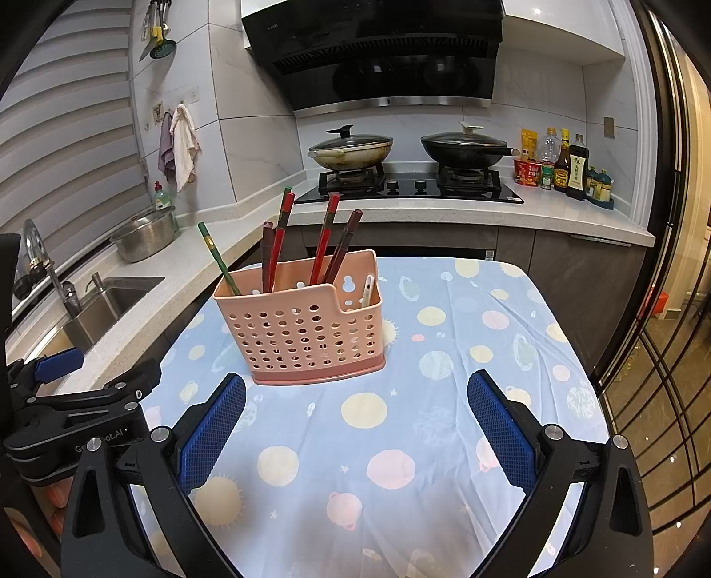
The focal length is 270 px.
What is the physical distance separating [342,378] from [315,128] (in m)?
1.233

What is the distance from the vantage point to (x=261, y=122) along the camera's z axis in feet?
2.877

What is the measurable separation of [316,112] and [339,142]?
364mm

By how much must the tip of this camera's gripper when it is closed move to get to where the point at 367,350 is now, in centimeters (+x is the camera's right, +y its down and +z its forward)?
(1.2, 2.8, 20.9)

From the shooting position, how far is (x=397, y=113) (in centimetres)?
102.6

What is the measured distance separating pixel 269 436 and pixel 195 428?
0.832 feet

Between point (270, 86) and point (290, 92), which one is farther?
point (290, 92)

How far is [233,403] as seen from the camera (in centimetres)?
9.1

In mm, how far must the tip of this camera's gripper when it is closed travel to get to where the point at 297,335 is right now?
187

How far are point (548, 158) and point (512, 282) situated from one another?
0.903 metres

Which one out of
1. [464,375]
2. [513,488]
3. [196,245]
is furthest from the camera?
[196,245]

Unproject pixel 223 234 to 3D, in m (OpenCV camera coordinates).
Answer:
(-0.391, -0.187, 0.726)

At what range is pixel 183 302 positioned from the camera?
0.491m

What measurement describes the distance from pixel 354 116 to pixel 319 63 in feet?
1.073

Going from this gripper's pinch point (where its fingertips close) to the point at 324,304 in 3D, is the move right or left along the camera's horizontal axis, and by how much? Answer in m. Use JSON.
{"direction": "left", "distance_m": 0.035}

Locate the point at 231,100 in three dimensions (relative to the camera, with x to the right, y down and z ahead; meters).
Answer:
(-0.426, -0.673, 0.683)

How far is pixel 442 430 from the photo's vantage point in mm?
270

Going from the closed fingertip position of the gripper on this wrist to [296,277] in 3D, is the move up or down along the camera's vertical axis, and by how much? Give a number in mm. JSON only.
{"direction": "up", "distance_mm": 62}

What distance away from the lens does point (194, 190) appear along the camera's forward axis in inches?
32.37

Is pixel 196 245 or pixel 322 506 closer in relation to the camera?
pixel 322 506

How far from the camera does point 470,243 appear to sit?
28.89 inches

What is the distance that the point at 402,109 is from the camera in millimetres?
1007

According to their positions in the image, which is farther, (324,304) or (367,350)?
(367,350)

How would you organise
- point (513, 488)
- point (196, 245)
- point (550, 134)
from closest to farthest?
point (513, 488) < point (196, 245) < point (550, 134)

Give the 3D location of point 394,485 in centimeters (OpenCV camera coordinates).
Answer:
(3.7, 18.4, 22.5)

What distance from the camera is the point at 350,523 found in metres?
0.196

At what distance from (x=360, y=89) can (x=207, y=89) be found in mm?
623
